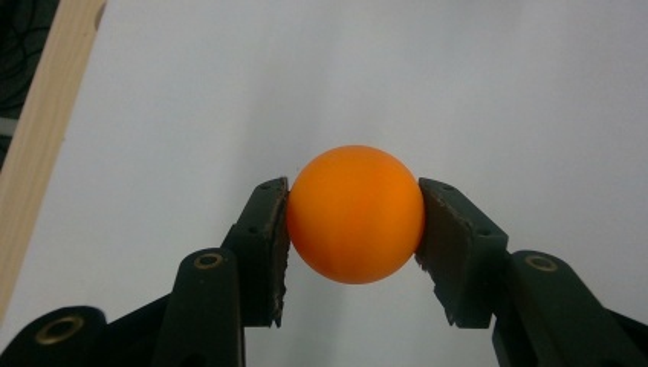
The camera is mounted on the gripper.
Query: How wide is the orange ball, so I know how far to open the claw? (Unit: centimeters) Format: JSON
Result: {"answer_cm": 3.3}
